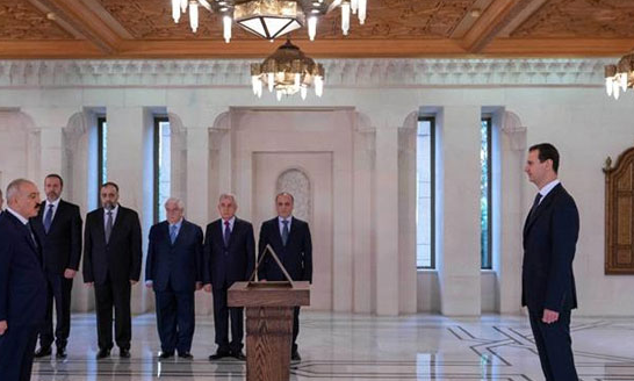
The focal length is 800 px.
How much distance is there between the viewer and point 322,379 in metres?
6.81

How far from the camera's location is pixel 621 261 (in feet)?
39.8

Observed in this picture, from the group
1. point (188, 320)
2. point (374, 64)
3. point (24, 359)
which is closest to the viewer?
point (24, 359)

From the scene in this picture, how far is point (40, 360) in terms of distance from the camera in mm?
7469

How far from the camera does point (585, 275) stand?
1209cm

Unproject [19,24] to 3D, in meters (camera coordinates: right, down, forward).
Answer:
(-3.87, -2.15, 10.26)

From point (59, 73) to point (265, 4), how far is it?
727cm

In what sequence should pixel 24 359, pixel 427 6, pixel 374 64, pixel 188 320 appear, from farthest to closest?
1. pixel 374 64
2. pixel 427 6
3. pixel 188 320
4. pixel 24 359

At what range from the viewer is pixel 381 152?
12.1 m

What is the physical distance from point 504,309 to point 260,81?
18.2ft

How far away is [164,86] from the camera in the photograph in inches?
471

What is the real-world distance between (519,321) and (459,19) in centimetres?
433

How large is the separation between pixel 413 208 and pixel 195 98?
3.79 meters

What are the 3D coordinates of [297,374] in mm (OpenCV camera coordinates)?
(-170, 1638, 7025)

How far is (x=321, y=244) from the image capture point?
12892mm

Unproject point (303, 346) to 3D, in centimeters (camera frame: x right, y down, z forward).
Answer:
(-15, 173, 878)

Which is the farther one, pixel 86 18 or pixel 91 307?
pixel 91 307

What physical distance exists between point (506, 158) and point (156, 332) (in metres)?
6.16

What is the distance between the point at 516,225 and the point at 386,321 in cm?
272

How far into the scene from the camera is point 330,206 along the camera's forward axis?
12.9m

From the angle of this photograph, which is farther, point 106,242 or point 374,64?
point 374,64

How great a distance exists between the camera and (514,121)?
1221 cm
